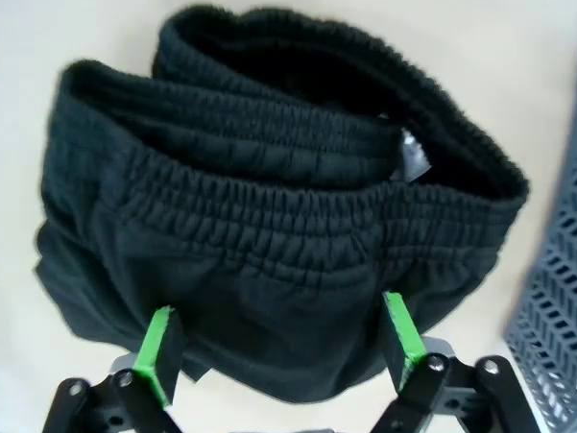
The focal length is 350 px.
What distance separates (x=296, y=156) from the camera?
4.54 inches

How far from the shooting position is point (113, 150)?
102mm

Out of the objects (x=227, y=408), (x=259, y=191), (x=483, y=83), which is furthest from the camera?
(x=227, y=408)

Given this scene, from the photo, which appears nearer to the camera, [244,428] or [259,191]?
[259,191]

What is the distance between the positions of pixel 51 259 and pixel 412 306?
17.1 centimetres

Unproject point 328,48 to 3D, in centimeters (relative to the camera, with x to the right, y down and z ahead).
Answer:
(1.6, -6.6, 12.6)

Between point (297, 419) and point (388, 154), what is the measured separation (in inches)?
11.56

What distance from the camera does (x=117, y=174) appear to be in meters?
0.104

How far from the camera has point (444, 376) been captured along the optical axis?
0.271ft

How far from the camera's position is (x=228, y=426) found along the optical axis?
1.020 ft

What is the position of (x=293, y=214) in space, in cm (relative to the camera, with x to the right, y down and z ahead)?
(0.2, -0.1, 11.1)

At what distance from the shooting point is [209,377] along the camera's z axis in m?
0.268

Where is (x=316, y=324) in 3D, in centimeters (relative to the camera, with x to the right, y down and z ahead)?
(1.0, 3.9, 12.4)

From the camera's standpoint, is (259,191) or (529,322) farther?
(529,322)

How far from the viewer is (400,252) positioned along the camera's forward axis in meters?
0.122

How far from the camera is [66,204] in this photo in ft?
0.381

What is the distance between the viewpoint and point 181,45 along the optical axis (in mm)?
107

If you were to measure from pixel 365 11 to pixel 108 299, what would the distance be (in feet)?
0.609

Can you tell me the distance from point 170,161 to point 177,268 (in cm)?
3.7

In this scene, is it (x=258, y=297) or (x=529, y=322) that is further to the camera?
(x=529, y=322)

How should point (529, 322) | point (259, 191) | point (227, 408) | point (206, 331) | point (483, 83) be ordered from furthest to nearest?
point (227, 408) > point (529, 322) > point (483, 83) > point (206, 331) > point (259, 191)

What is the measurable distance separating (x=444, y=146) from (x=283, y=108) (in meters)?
0.072

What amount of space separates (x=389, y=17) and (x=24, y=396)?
1.637ft
